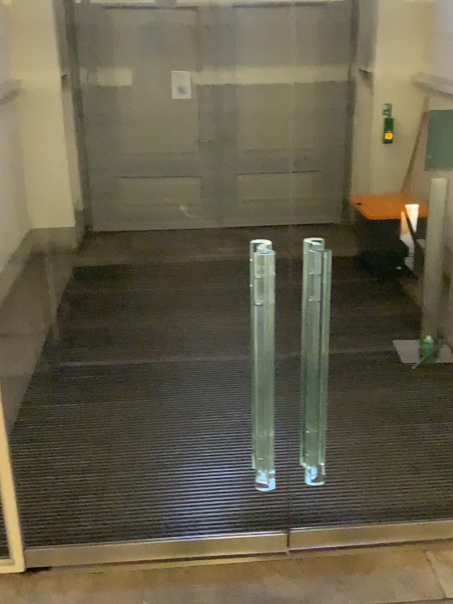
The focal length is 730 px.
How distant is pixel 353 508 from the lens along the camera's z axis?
381cm

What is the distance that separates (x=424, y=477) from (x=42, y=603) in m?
2.09

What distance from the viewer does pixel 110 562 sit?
3.48m

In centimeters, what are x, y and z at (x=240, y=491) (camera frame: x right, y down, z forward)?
(8, 103, 399)

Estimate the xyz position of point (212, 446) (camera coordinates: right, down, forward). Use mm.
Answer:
(-81, 870, 4403)

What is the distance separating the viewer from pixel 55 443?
444 centimetres

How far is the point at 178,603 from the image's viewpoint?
3.24 m

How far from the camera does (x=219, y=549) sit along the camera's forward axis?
3537mm

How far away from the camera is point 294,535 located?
3576 mm

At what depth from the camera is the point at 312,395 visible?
4891 millimetres

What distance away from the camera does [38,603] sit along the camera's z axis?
3.26m

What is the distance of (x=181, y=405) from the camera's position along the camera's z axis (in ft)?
15.9

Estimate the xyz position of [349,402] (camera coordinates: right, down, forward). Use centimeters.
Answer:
(82, 67, 483)
